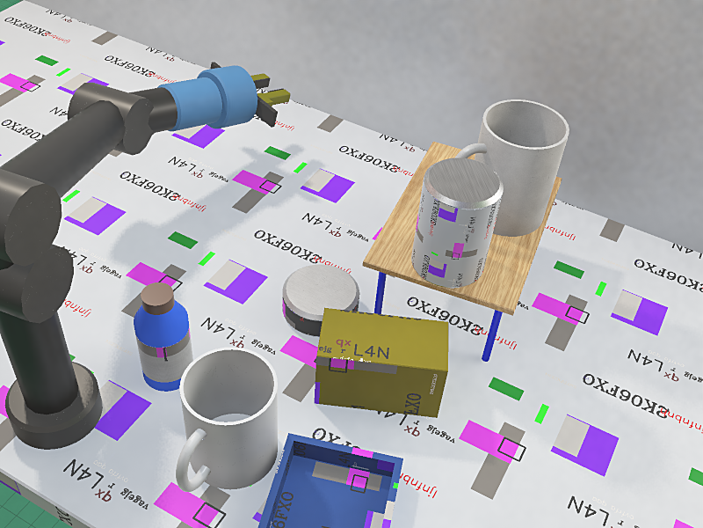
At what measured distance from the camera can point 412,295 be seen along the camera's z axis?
942mm

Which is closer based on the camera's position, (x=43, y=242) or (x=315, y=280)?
(x=43, y=242)

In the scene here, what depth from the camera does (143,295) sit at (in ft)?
2.49

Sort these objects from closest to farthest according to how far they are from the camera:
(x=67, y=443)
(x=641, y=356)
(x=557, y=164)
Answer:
(x=67, y=443) → (x=557, y=164) → (x=641, y=356)

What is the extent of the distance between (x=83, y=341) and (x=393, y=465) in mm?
357

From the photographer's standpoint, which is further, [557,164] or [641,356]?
[641,356]

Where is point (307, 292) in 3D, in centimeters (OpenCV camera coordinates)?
(-4.8, 3.1, 88.7)

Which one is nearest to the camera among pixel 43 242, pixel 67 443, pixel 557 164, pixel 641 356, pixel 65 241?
pixel 43 242

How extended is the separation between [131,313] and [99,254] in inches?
4.15

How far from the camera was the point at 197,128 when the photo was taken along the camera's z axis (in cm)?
114.8

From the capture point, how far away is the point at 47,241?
2.070ft

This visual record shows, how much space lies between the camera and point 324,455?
76.6cm

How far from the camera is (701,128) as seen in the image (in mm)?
929

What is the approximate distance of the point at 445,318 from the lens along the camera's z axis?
0.92m

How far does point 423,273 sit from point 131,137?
35.7cm

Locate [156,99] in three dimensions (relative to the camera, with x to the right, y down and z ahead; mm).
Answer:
(-220, -185, 920)

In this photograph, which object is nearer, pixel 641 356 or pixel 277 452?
pixel 277 452

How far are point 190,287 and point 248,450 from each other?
27.2 cm

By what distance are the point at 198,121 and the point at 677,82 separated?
1.808 ft

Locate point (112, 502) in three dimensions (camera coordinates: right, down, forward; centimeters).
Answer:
(-21.5, 21.5, 73.4)

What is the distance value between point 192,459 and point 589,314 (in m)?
0.48

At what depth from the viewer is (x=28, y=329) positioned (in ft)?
2.21

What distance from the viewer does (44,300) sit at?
0.65 meters
